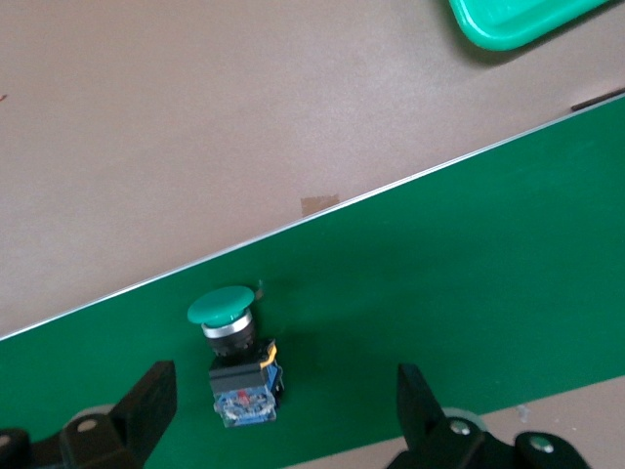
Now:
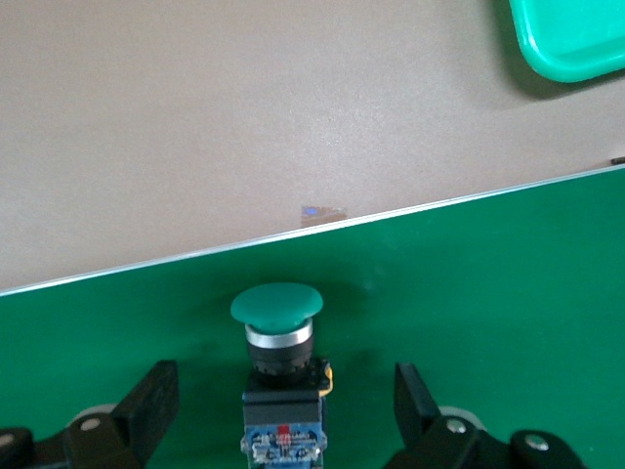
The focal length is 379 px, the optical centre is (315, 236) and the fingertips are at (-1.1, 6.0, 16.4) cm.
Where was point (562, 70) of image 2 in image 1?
[503, 40]
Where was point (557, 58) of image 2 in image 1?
[496, 29]
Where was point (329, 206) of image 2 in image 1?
[323, 195]
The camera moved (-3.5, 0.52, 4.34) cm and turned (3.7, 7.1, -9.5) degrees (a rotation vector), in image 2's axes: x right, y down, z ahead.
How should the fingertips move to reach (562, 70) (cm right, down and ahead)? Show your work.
Match in image 1: (503, 40)
Lens distortion: small
Corrected for the turn = (503, 40) rotated by (-3.7, -7.1, 9.5) degrees = (468, 106)
Disparity in x = 468 - 562 = -94 px
Pixels from centre = 468 - 315 = 153 px
Depth = (focal length * move right - pixels from centre * move ahead) / disparity = (379 * (-3.5) - 153 * 4.34) / (-94) = (-1326.5 - 664.02) / (-94) = -1990.52 / (-94) = 21.2 cm
Right of the camera ≈ 14.1 cm
Down from the camera ≈ -9.4 cm
Offset = (right, down, depth) - fingertips = (14.1, -9.4, 21.2) - (-1.1, 6.0, 16.4) = (15.2, -15.4, 4.8) cm
Would closing now pinch that exact spot? no
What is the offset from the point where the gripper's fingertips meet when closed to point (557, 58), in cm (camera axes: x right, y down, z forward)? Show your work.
Match in image 1: (496, 29)
Lens distortion: small
Corrected for the turn = (496, 29) rotated by (-3.7, -7.1, 9.5) degrees = (464, 95)
Disparity in x = 464 - 557 = -93 px
Pixels from centre = 464 - 315 = 149 px
Depth = (focal length * move right - pixels from centre * move ahead) / disparity = (379 * (-3.5) - 149 * 4.34) / (-93) = (-1326.5 - 646.66) / (-93) = -1973.16 / (-93) = 21.2 cm
Right of the camera ≈ 13.7 cm
Down from the camera ≈ -10.1 cm
Offset = (right, down, depth) - fingertips = (13.7, -10.1, 21.2) - (-1.1, 6.0, 16.4) = (14.8, -16.1, 4.8) cm
Would closing now pinch that exact spot? no
